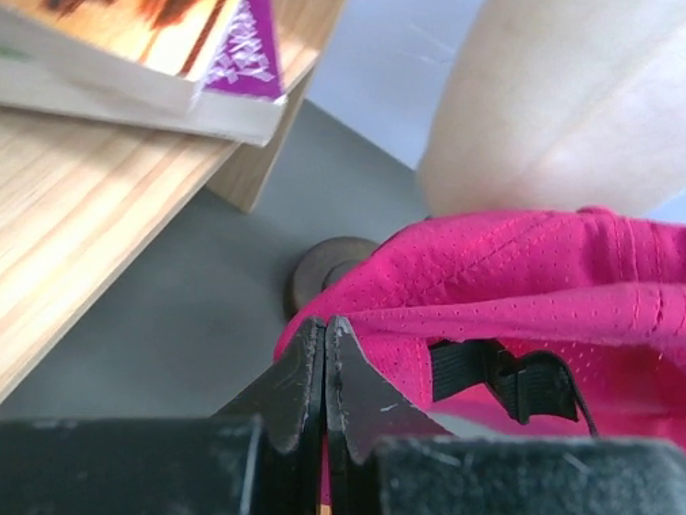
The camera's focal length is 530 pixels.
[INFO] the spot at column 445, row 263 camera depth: 17.0 cm
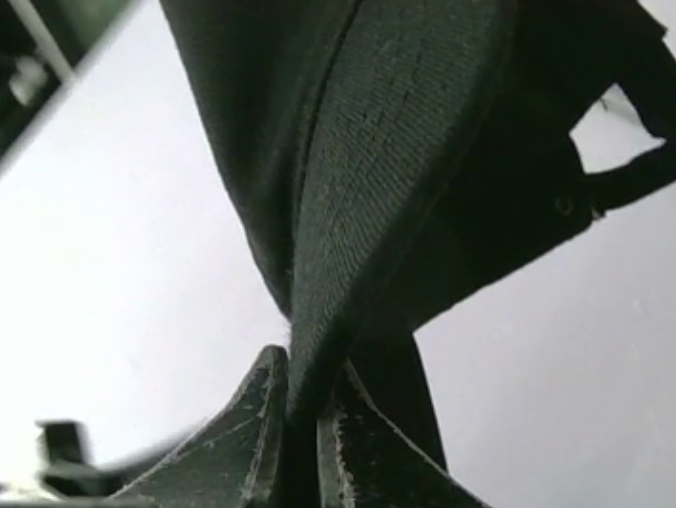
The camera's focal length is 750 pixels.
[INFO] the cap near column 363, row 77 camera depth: 12.5 cm
